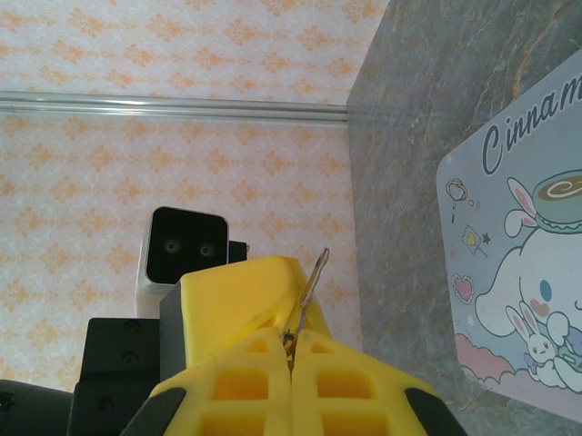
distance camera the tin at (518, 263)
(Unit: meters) 0.154 meters
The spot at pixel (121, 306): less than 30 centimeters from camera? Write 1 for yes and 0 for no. 0
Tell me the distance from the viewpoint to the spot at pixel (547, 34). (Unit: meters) 0.231 meters
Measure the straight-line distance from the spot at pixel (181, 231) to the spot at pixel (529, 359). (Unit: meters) 0.171 meters
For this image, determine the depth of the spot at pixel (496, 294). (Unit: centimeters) 16.7 centimeters
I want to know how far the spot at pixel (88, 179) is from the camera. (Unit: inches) 29.2 inches
